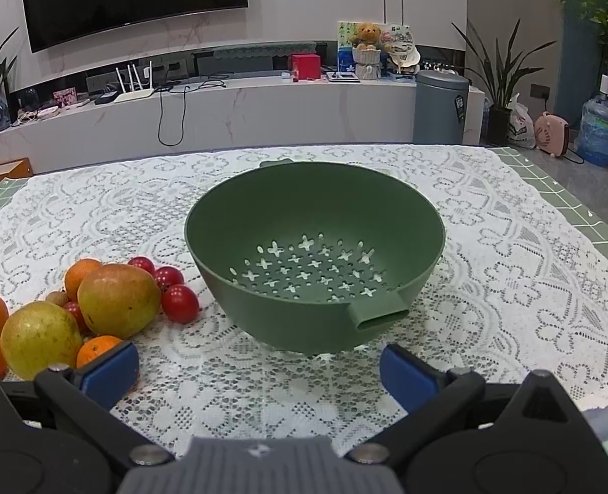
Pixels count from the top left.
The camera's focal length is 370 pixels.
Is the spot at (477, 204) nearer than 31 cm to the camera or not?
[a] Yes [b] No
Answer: b
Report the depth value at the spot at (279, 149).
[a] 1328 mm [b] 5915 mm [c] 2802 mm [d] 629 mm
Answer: d
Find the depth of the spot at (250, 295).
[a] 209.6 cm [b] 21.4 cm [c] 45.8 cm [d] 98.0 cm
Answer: b
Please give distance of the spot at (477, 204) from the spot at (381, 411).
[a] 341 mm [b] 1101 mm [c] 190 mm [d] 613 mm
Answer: a
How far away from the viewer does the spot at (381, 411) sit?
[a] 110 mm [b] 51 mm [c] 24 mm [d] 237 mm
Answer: d
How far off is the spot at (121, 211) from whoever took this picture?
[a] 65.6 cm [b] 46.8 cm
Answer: b
